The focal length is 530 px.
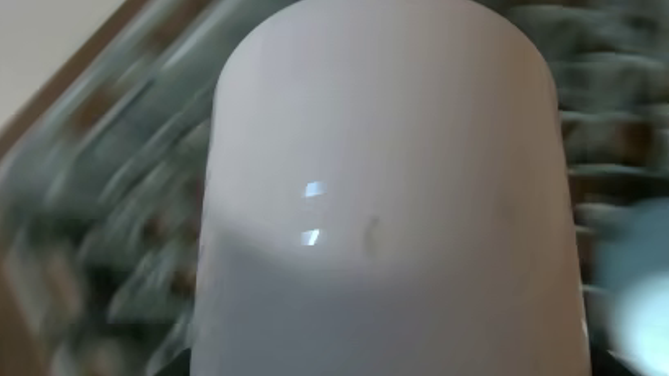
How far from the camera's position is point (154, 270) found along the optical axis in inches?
18.24

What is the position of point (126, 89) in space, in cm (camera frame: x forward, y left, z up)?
(44.8, 16.3, 7.9)

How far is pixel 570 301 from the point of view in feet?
0.260

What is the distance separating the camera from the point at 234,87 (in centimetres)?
9.4

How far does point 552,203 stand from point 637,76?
290 millimetres

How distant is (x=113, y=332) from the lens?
42.2 centimetres

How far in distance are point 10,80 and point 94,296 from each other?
0.284 metres

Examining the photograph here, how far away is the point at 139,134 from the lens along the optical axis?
485 millimetres

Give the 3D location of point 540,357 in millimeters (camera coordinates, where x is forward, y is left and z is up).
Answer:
(71, -29, -24)

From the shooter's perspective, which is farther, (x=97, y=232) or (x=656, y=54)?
(x=97, y=232)

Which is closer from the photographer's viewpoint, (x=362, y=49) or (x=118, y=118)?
(x=362, y=49)

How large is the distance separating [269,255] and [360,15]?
40mm

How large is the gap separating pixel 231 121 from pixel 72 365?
34.8 cm

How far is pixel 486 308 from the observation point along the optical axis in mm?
69

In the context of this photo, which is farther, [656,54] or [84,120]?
[84,120]

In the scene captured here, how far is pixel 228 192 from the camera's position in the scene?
8.5 centimetres

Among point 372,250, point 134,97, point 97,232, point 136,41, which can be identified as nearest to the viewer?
point 372,250

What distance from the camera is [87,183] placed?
490 mm

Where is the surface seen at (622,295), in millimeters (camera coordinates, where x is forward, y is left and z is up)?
(224, -130, -48)

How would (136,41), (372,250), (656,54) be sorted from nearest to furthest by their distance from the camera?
(372,250), (656,54), (136,41)

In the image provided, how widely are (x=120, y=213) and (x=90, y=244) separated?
3.5 centimetres

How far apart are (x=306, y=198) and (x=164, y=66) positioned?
1.335ft

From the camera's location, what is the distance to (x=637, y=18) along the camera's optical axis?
0.323 m
